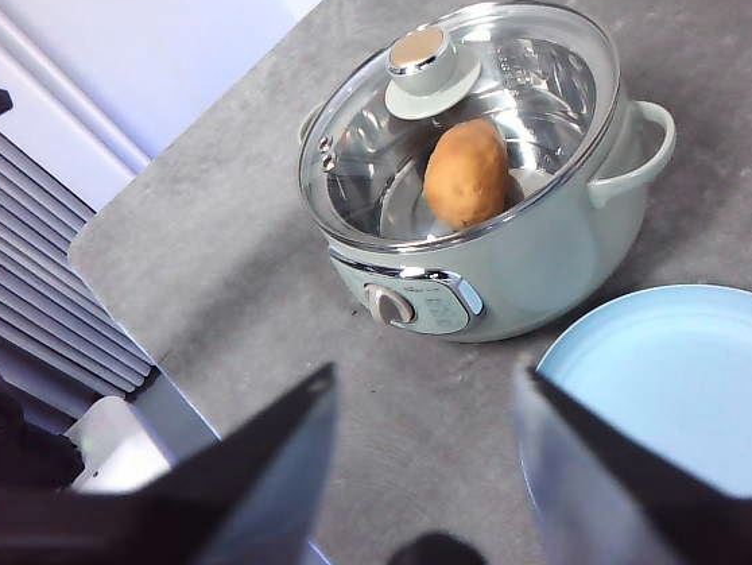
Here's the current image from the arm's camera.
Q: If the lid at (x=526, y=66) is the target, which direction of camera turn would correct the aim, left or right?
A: right
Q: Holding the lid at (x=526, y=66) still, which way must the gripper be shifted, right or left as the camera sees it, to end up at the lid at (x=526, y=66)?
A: right
